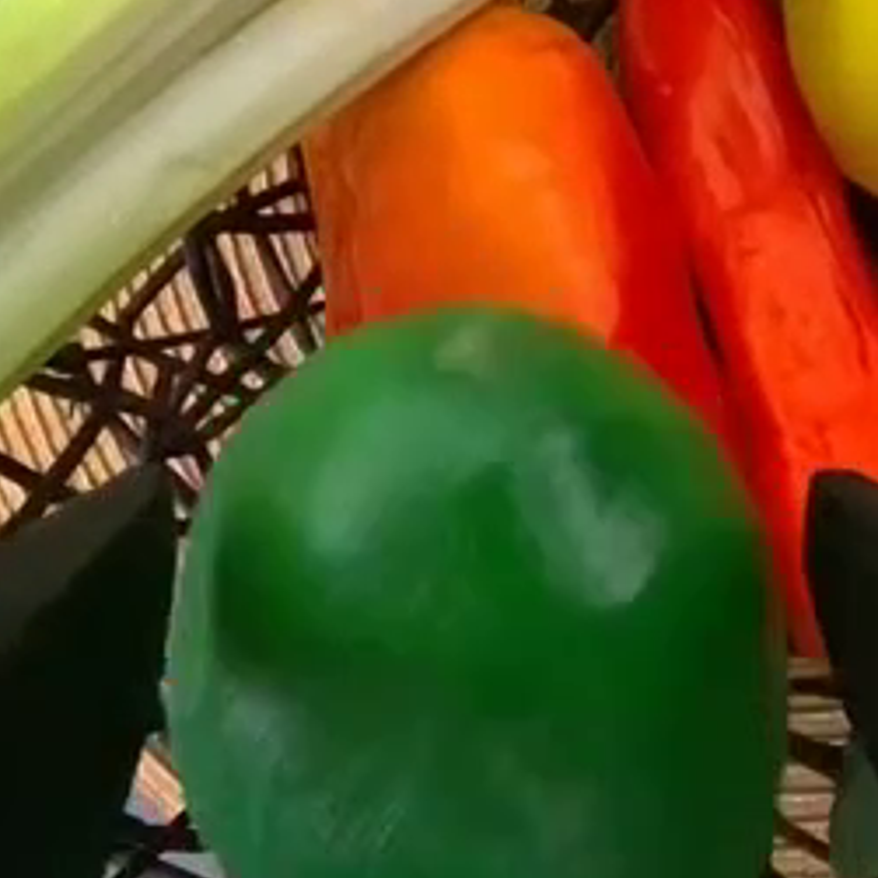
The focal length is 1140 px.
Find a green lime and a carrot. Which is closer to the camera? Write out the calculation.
Green lime: at (466, 624), depth ≈ 10.0 cm
Carrot: at (484, 169), depth ≈ 16.4 cm
Comparison: 10.0 < 16.4
Closer: green lime
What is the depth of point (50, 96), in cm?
12.5
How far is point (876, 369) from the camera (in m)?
0.168
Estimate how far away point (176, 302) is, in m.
0.208
